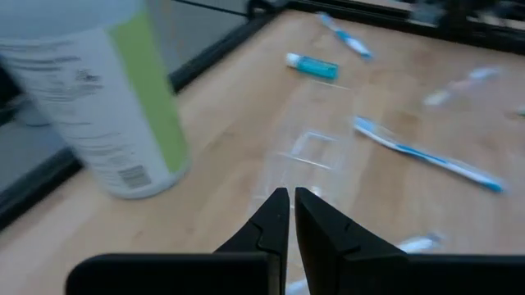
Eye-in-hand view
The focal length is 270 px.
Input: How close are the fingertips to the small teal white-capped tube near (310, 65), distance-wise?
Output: 15.0 in
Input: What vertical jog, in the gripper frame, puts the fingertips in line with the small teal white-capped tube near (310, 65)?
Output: 1.4 in up
